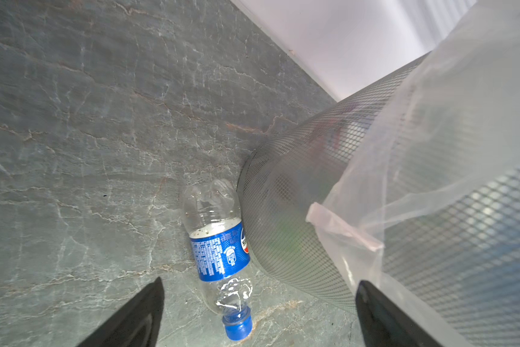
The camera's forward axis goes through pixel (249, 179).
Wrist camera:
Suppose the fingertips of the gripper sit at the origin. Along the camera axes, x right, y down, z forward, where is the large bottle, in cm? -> [-4.1, -2.5, 10.3]
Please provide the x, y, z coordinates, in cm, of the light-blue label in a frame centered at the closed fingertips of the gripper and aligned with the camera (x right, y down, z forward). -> [-3.1, 1.6, 10.5]
